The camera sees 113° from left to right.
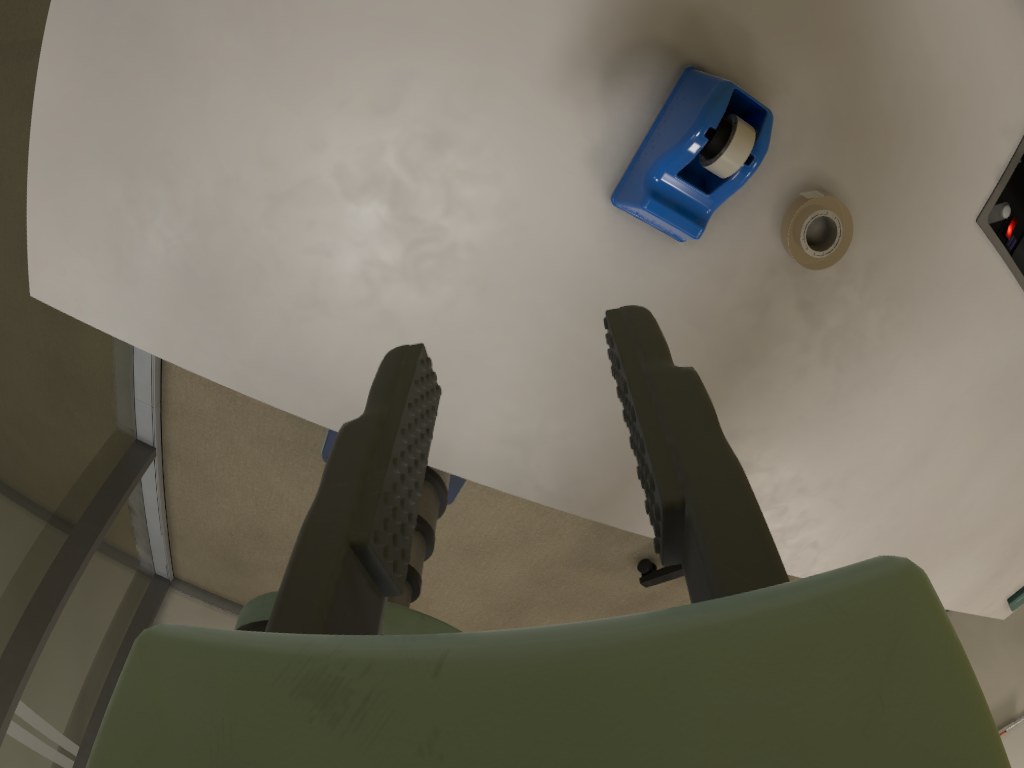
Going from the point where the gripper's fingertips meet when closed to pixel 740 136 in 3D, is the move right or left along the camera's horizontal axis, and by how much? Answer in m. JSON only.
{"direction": "right", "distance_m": 0.112}

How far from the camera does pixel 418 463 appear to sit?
102 millimetres

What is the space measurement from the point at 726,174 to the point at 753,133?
0.027 meters

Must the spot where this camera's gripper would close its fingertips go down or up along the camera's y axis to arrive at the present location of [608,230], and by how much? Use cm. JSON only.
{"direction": "up", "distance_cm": 8.2}

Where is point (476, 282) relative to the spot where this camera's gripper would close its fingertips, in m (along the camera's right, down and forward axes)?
(-0.025, -0.052, 0.198)

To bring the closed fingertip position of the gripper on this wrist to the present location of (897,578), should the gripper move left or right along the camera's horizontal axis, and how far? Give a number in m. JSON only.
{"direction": "right", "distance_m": 0.032}

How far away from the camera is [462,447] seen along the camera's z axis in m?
0.413

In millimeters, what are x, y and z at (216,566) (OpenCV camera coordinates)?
(-1245, 769, 1847)

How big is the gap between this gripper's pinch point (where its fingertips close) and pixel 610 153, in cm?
20.0

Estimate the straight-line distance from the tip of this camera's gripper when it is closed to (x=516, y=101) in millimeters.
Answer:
197

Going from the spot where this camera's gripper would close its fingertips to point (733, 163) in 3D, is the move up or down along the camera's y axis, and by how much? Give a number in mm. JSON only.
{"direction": "up", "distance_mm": 97}

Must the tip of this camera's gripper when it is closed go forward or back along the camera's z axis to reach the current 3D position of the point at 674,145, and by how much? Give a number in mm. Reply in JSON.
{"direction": "forward", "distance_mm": 105}

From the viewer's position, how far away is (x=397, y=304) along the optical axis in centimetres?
34.1

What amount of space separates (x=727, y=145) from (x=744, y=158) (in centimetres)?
1.1

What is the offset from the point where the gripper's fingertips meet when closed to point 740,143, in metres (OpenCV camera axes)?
(0.112, -0.106, 0.088)

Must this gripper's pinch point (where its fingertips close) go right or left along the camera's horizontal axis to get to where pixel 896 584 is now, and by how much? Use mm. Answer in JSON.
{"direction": "right", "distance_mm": 31}

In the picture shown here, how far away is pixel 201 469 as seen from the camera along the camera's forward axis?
150.8cm

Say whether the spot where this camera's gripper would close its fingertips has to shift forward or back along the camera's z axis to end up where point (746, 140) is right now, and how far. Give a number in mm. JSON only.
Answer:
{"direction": "forward", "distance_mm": 88}

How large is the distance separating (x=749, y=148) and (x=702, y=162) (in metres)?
0.030

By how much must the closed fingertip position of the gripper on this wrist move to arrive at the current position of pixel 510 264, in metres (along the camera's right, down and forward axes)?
(-0.003, -0.062, 0.190)
